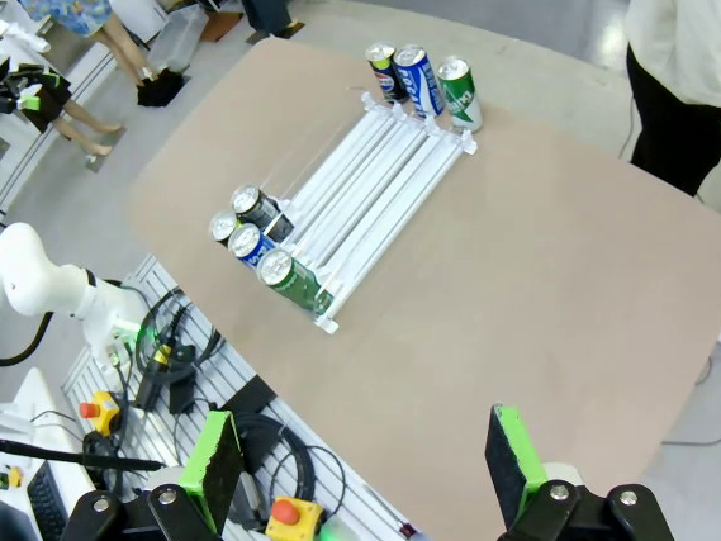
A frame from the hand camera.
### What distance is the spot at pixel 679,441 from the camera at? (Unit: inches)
44.4 inches

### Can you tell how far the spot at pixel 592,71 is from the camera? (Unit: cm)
172.9 centimetres

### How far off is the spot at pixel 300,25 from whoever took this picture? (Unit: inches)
103.2 inches

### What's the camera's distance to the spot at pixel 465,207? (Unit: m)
0.683 metres

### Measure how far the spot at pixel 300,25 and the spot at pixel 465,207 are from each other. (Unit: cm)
247.9 centimetres

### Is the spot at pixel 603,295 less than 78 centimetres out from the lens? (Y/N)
Y

